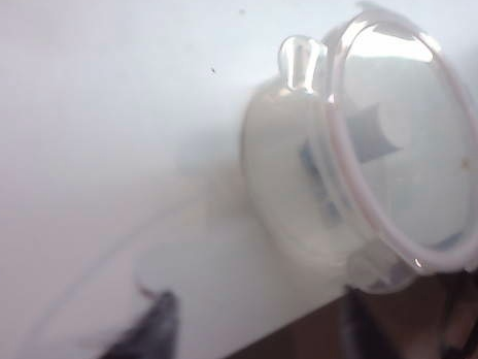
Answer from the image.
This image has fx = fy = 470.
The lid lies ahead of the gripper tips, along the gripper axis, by 18.2 centimeters.
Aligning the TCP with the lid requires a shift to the right.
